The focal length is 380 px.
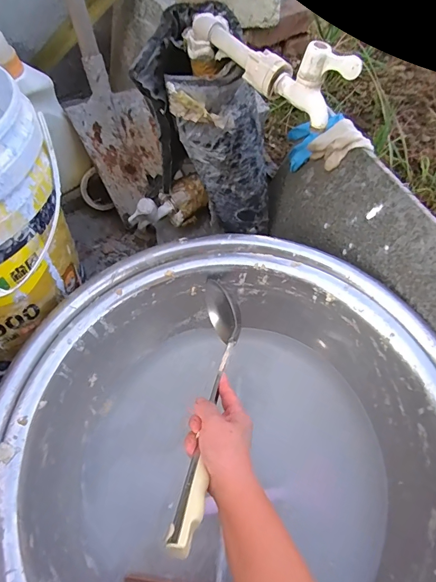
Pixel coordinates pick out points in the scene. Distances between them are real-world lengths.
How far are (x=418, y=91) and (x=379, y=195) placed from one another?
1.859ft

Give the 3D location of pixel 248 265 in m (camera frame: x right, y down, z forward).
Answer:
(0.048, -0.040, 0.589)

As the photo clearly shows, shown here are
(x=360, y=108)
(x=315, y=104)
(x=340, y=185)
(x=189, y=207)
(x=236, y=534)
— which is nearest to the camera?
(x=236, y=534)

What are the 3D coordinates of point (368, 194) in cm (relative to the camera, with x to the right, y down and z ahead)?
(23.4, -15.0, 58.2)

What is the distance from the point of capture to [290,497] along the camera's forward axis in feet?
1.830

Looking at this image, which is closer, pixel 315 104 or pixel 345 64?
pixel 345 64

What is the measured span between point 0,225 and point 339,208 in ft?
1.636

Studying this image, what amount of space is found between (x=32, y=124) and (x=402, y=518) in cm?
68.6

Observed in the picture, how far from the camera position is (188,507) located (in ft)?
1.118

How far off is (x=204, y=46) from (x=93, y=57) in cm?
34.0

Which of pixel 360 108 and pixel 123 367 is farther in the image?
pixel 360 108

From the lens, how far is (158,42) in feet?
1.525

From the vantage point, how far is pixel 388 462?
55.5 centimetres

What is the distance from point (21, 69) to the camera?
0.619 meters

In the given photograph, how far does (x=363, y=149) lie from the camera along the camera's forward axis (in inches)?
22.71

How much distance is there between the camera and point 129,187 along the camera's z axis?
81.2 centimetres

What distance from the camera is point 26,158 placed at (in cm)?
41.9

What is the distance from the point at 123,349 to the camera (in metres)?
0.617

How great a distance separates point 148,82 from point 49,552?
1.945 ft

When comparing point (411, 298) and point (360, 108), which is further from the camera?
point (360, 108)

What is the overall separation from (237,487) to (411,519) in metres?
0.300

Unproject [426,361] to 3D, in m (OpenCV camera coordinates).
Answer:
(0.281, 0.095, 0.508)

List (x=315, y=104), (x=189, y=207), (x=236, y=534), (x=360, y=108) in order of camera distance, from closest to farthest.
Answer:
(x=236, y=534) → (x=315, y=104) → (x=189, y=207) → (x=360, y=108)
